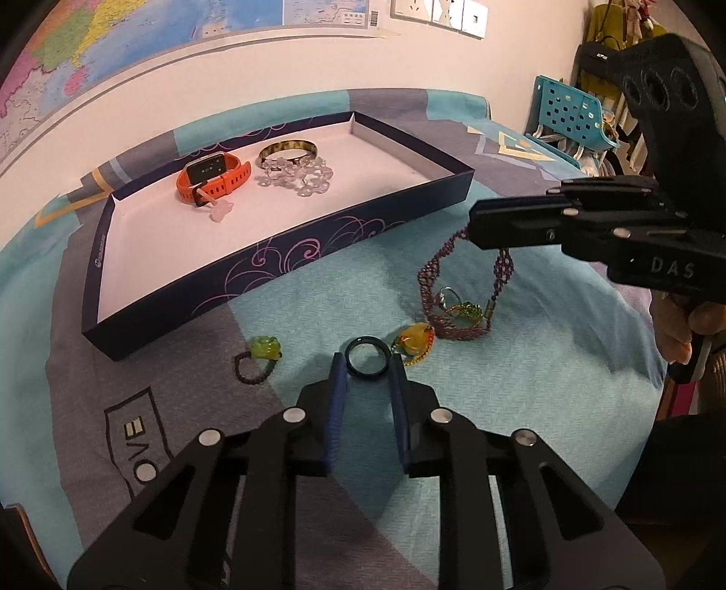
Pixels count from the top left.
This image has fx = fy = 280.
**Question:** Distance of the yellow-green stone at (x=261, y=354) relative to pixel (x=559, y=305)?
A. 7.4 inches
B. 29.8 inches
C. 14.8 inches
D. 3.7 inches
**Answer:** A. 7.4 inches

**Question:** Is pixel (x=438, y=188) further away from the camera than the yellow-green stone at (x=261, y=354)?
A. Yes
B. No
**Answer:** A. Yes

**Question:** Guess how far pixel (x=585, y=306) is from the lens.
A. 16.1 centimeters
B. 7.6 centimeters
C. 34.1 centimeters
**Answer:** A. 16.1 centimeters

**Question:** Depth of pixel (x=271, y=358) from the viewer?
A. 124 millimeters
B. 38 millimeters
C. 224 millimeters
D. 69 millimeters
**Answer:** A. 124 millimeters

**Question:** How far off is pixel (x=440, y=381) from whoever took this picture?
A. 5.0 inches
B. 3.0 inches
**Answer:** A. 5.0 inches

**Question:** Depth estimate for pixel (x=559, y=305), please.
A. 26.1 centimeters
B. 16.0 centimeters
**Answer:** B. 16.0 centimeters

